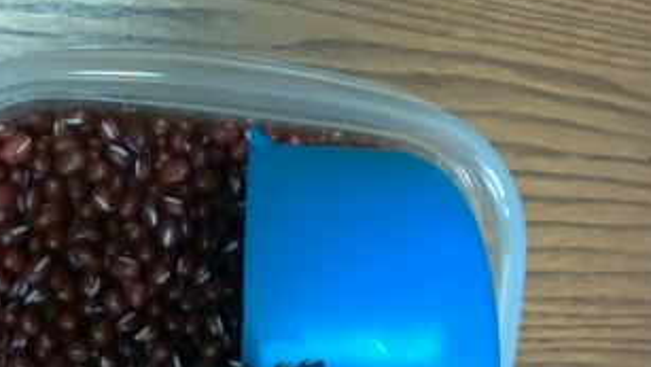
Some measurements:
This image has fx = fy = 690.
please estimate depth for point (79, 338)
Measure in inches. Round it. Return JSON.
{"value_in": 7}
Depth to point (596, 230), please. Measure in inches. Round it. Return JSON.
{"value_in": 11}
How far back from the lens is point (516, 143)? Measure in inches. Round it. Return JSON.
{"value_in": 11}
